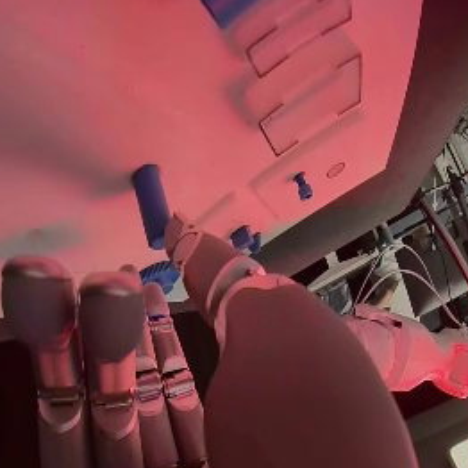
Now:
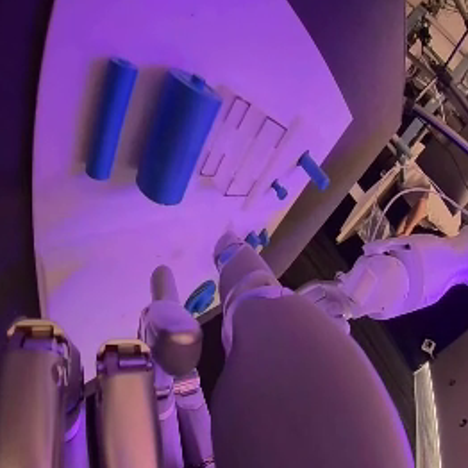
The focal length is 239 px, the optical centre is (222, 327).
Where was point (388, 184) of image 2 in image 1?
[360, 265]
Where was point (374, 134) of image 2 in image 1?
[382, 204]
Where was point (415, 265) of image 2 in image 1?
[403, 345]
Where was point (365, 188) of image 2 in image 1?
[340, 258]
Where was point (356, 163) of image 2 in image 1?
[353, 225]
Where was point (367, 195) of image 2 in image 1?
[339, 266]
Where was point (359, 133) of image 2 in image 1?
[376, 191]
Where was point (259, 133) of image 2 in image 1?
[336, 74]
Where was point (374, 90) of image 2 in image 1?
[412, 152]
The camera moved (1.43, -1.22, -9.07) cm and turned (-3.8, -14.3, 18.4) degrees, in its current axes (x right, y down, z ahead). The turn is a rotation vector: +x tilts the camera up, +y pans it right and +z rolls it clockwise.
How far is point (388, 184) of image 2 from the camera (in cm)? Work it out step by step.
In image 1: (360, 265)
Lens distortion: too large to triangulate
Estimated depth ≈ 122.2 cm
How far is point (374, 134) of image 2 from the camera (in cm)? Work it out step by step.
In image 1: (382, 204)
Lens distortion: too large to triangulate
Estimated depth ≈ 40.4 cm
